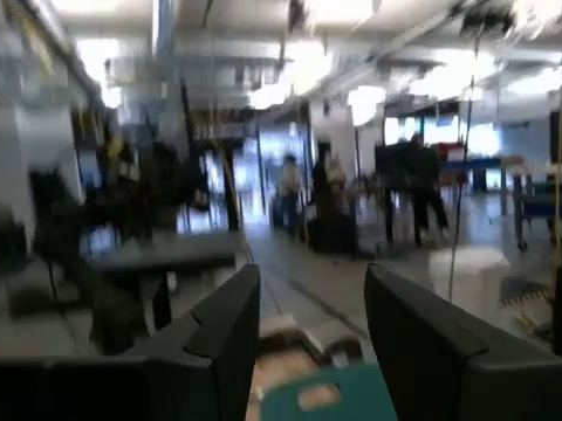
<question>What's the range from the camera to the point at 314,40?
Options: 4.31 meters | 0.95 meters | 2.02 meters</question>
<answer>4.31 meters</answer>
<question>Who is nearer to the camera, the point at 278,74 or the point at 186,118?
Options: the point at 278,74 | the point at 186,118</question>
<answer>the point at 186,118</answer>
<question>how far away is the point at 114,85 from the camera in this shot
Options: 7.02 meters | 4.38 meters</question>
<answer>4.38 meters</answer>
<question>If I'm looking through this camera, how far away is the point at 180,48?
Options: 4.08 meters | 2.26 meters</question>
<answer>4.08 meters</answer>
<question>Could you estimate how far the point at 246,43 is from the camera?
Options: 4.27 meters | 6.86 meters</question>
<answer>4.27 meters</answer>
